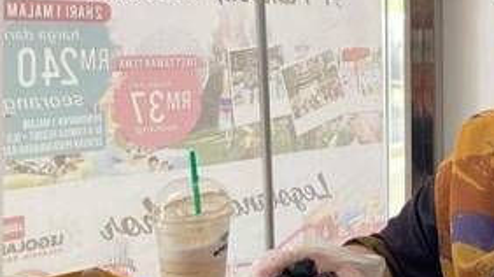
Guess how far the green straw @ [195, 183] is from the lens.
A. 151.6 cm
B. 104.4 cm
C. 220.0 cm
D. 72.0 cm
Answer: A
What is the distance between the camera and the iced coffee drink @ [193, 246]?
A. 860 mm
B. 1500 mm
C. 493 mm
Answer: B
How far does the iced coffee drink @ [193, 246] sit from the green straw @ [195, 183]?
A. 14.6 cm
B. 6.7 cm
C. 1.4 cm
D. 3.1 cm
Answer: B
